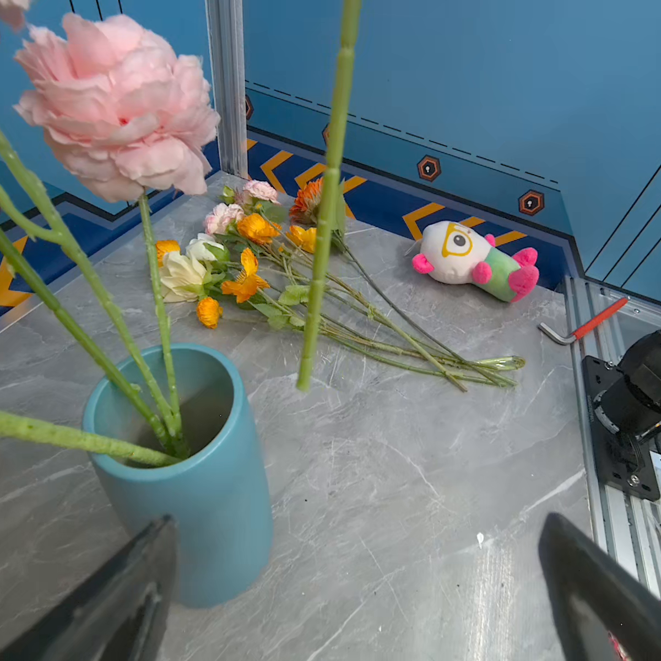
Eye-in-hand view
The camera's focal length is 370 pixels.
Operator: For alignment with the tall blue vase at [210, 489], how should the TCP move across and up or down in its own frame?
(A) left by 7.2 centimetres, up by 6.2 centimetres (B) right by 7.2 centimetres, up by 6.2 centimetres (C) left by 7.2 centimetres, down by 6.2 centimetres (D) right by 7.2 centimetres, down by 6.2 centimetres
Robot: (C) left by 7.2 centimetres, down by 6.2 centimetres
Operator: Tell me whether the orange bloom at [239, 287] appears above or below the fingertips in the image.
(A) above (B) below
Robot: (A) above
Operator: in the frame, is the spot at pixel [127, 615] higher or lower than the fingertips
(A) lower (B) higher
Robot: (A) lower
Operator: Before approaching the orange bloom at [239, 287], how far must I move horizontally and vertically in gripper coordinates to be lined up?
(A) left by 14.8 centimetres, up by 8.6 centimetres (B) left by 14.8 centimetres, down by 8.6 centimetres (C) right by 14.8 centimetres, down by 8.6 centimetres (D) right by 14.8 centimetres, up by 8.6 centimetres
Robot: (B) left by 14.8 centimetres, down by 8.6 centimetres
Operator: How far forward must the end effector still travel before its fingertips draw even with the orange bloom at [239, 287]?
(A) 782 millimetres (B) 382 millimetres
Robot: (B) 382 millimetres
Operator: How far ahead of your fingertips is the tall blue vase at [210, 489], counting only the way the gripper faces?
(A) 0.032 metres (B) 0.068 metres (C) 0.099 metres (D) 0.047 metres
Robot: (B) 0.068 metres
